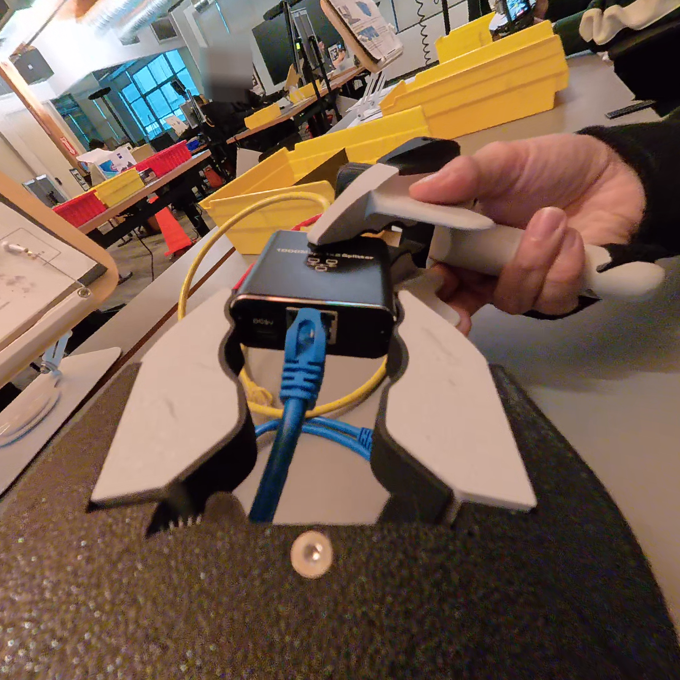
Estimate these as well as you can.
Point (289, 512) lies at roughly 209mm from the camera.
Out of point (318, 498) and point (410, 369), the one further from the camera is point (318, 498).
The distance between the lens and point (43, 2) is 3385mm.
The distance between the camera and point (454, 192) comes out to 142mm.
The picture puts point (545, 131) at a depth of 498mm.
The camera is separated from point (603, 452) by 180mm.
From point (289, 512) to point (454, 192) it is 194mm.
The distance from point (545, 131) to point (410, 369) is 581mm.
